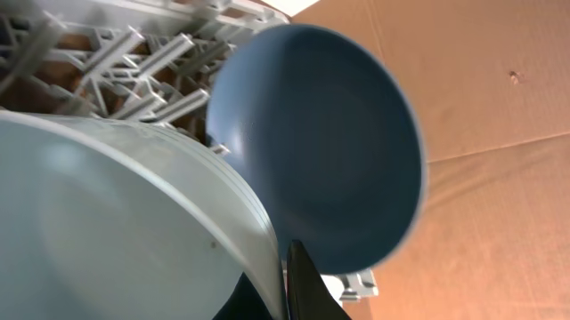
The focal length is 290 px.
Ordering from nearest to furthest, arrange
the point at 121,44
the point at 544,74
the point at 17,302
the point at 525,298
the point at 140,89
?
1. the point at 17,302
2. the point at 121,44
3. the point at 140,89
4. the point at 544,74
5. the point at 525,298

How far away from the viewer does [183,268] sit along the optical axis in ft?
0.398

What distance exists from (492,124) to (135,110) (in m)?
0.558

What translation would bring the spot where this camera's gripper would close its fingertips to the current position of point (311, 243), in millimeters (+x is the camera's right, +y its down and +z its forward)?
(27, 43, 170)

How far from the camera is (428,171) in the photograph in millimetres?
567

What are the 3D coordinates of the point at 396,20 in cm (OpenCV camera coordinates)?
(22.7, -27.3, 56.8)

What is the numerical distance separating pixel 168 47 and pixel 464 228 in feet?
1.918

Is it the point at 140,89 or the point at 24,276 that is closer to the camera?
the point at 24,276

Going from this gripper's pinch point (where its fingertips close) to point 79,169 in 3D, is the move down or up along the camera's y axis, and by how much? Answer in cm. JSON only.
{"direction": "up", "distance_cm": 3.1}

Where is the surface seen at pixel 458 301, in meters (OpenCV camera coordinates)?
(0.353, 0.288, 0.574)

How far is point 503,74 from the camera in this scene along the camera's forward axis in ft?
1.598

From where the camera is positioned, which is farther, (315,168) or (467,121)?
(467,121)

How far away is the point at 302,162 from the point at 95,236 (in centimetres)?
19.0

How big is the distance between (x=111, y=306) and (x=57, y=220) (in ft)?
0.145

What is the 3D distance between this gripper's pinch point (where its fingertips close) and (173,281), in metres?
0.058

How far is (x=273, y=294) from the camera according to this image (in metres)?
0.062

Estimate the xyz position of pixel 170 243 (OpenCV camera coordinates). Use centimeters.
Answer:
(-4.6, 3.5, 11.8)

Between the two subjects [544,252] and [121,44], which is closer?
[121,44]

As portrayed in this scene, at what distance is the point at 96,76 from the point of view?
0.263m

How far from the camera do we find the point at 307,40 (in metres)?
0.211

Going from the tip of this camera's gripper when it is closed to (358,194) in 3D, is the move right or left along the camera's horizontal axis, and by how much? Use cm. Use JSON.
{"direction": "right", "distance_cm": 6.4}

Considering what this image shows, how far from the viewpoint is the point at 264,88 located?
26.9 centimetres

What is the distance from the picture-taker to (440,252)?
0.578 metres

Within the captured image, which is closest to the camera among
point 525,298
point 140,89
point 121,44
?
point 121,44

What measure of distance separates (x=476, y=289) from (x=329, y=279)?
1.308ft

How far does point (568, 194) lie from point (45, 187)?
655 millimetres

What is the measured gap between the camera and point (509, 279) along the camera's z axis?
0.521 meters
